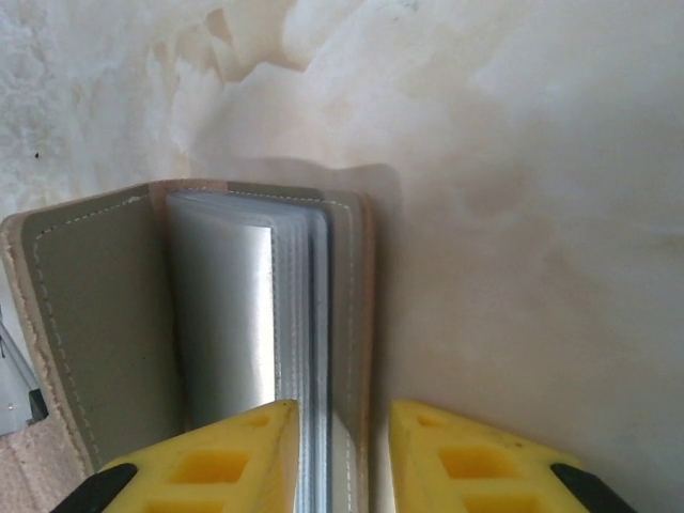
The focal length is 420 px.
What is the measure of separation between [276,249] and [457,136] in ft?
0.14

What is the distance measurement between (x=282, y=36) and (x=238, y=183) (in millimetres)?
42

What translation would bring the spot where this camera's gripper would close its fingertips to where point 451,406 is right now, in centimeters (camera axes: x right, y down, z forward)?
(2.2, -0.5, -0.7)

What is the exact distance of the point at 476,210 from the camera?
7.6 cm

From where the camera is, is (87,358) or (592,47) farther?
(87,358)

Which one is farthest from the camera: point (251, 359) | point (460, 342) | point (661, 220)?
point (251, 359)

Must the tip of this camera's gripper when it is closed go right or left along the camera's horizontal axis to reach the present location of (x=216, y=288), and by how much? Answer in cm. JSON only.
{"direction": "left", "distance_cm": 3.3}

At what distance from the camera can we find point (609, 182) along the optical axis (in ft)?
0.20

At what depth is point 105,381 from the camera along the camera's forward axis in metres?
0.10

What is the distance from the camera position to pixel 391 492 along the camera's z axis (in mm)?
102

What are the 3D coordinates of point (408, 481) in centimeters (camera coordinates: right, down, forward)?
(1.1, 3.6, 6.9)

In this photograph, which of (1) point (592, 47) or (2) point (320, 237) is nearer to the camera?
(1) point (592, 47)

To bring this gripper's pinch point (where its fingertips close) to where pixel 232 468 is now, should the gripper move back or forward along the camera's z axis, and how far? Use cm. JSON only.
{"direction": "back", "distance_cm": 2.2}

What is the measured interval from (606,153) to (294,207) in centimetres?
5.9

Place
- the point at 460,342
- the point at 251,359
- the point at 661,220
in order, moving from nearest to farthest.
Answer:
1. the point at 661,220
2. the point at 460,342
3. the point at 251,359

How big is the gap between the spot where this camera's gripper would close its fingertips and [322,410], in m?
0.005

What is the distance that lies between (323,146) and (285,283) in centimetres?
3.4

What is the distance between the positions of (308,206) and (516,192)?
0.04 m

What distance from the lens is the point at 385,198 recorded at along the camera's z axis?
8.9 cm

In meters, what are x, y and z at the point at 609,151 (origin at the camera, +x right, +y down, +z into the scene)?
(0.039, -0.016, 0.060)

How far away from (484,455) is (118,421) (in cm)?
8.9

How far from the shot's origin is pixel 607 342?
6.4cm

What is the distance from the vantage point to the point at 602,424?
0.219 feet

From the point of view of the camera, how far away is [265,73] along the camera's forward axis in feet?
0.36

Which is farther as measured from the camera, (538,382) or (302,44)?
(302,44)

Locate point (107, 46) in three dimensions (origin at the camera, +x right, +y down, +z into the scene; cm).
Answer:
(-9.8, -9.0, 17.3)

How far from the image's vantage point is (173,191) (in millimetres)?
124
